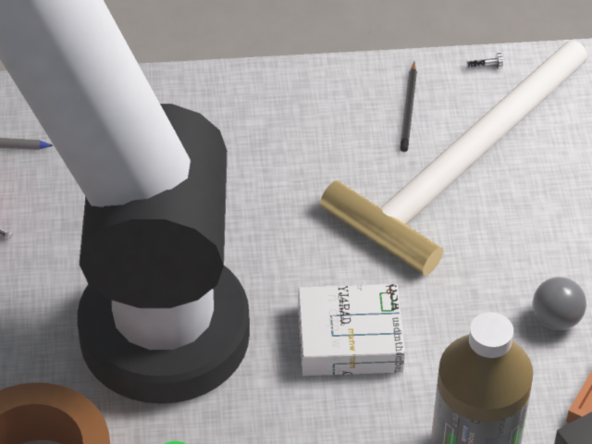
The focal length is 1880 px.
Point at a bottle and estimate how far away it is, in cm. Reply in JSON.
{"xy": [483, 387], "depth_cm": 131.4}
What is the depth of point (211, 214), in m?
1.333
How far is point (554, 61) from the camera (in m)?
1.663
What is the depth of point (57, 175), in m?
1.606
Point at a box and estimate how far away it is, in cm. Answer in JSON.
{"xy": [351, 329], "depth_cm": 146.8}
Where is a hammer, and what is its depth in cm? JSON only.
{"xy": [447, 167], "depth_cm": 158.2}
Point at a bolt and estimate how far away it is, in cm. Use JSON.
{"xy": [487, 62], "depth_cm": 168.5}
